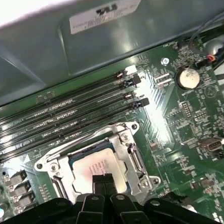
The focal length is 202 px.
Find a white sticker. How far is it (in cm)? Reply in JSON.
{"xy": [108, 12], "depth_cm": 7.9}
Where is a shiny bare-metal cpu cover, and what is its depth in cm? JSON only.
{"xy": [130, 155], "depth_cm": 18.3}
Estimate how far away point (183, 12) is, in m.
0.123
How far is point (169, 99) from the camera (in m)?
0.194
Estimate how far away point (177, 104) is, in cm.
19.4
